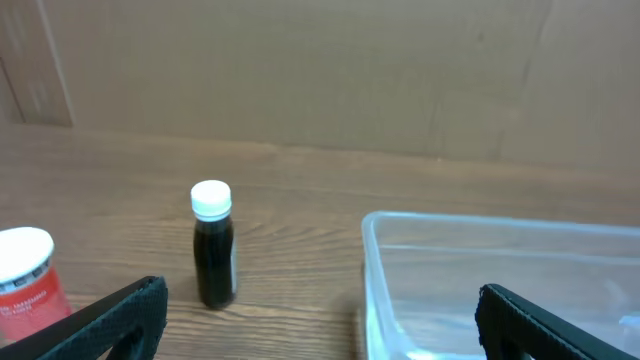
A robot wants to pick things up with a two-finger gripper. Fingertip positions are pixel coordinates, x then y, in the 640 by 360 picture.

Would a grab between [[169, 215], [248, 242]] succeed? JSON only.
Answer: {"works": true}

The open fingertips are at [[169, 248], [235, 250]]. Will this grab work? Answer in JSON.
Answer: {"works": false, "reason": "misses"}

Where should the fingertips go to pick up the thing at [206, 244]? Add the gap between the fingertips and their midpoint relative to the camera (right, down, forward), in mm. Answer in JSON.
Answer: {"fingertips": [[180, 229], [245, 221]], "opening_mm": 51, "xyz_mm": [-87, 36, 262]}

